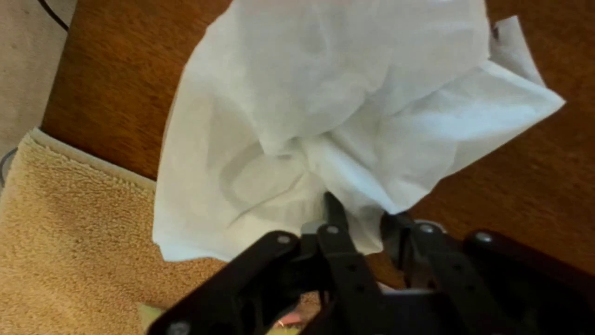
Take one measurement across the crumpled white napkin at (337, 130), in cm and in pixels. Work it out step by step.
Physical size ≈ 16.2 cm
Endpoints: (164, 130), (525, 130)
Size in the image = 525 − 164 = 361 px
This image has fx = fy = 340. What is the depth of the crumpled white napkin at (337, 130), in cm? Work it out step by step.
Distance from the camera = focal length × physical size / size in the image = 340 × 16.2 / 361 = 15.3 cm
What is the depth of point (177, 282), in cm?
20.5
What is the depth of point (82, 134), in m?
0.18
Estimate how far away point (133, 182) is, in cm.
18.7
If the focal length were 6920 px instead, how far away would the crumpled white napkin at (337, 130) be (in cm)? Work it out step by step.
Distance from the camera = focal length × physical size / size in the image = 6920 × 16.2 / 361 = 310.5 cm
